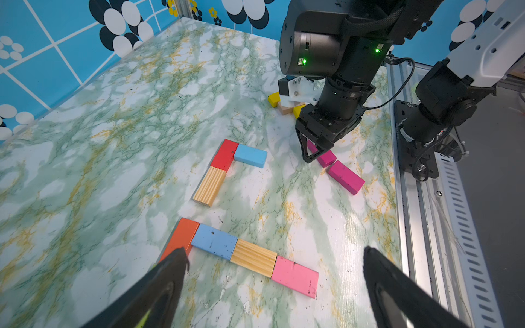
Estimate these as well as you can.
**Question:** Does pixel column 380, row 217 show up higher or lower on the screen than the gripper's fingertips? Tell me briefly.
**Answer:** Pixel column 380, row 217 is higher in the image.

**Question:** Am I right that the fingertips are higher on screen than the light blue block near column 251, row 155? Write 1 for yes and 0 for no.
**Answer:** 0.

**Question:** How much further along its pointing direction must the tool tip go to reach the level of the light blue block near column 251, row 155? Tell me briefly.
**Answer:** Looks like 243 millimetres.

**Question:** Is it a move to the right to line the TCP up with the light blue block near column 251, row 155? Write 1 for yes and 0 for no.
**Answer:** 0

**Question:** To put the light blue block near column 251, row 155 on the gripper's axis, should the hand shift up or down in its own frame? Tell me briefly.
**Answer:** You'd move down.

